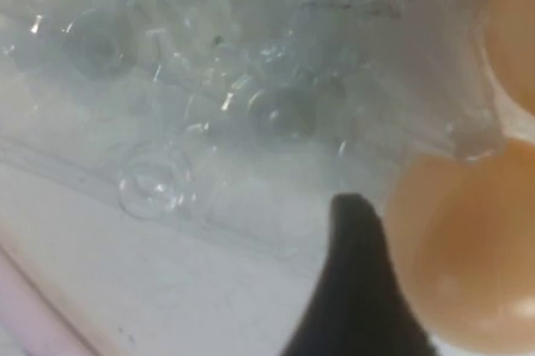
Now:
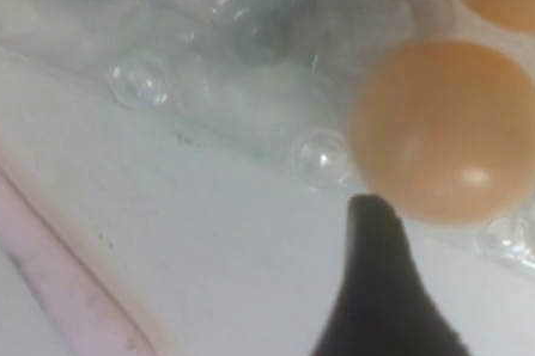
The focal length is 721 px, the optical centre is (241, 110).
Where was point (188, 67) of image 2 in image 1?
[203, 150]
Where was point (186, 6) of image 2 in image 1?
[198, 87]
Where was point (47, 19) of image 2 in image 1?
[50, 104]
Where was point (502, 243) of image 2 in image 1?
out of view
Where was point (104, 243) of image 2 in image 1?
[121, 335]
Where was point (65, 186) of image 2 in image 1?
[77, 277]
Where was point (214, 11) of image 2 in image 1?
[230, 93]
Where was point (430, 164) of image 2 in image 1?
[477, 291]
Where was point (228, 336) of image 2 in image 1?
out of view
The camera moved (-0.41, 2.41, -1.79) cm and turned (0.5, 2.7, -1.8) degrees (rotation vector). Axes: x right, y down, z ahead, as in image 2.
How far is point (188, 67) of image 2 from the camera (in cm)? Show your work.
Same point in image 1: (203, 150)
Lens distortion: small
Corrected for the turn = (203, 150) rotated by (-0.5, -2.7, 1.8) degrees = (167, 155)
Parallax in y = 155 - 67 = 88 px
Pixels from centre = 155 - 110 = 45 px
Depth = (focal length * move down - pixels from centre * move ahead) / parallax = (721 * 2.41 - 45 * (-1.79)) / 88 = (1737.61 - (-80.55)) / 88 = 1818.16 / 88 = 20.7 cm
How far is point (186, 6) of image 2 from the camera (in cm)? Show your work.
Same point in image 1: (198, 87)
Lens distortion: small
Corrected for the turn = (198, 87) rotated by (-0.5, -2.7, 1.8) degrees = (164, 91)
Parallax in y = 91 - 6 = 85 px
Pixels from centre = 91 - 110 = -19 px
Depth = (focal length * move down - pixels from centre * move ahead) / parallax = (721 * 2.41 - (-19) * (-1.79)) / 85 = (1737.61 - 34.01) / 85 = 1703.6 / 85 = 20.0 cm
